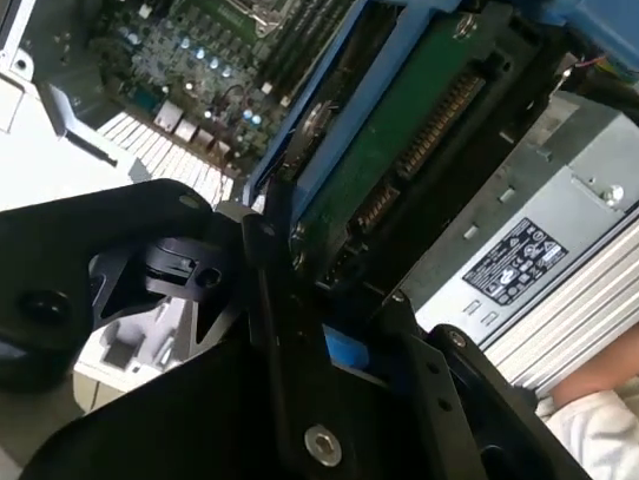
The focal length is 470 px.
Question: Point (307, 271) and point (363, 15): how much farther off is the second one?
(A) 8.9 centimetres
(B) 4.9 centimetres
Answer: B

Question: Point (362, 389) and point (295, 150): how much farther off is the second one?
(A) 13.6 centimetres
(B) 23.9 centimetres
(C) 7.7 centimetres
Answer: C

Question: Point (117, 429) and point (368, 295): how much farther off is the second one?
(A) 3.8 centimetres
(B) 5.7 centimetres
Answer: B

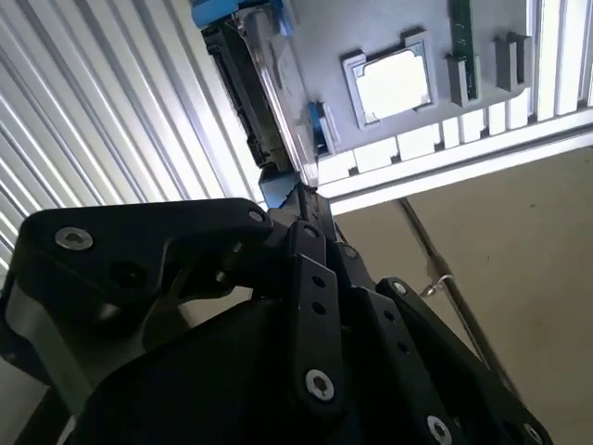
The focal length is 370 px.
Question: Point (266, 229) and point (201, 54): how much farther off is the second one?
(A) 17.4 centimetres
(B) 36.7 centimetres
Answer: A

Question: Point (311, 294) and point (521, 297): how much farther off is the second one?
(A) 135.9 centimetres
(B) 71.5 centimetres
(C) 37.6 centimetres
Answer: A

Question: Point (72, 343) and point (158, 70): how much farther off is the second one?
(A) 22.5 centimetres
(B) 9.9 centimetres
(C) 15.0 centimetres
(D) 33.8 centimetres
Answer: A

